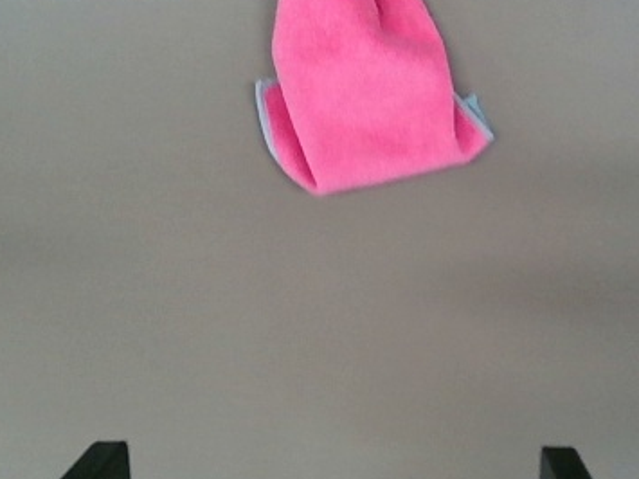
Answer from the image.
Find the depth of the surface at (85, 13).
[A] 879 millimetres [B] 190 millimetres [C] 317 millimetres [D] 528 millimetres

[D]

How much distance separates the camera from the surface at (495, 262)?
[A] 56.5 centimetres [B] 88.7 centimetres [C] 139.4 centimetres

[A]

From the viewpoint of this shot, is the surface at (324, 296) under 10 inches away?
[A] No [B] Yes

[A]

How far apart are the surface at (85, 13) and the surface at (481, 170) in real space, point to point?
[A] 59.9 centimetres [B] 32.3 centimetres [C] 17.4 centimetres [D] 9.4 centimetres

[B]

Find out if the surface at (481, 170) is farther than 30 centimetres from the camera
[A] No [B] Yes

[B]

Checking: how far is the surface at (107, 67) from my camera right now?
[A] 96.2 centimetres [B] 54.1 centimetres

[B]

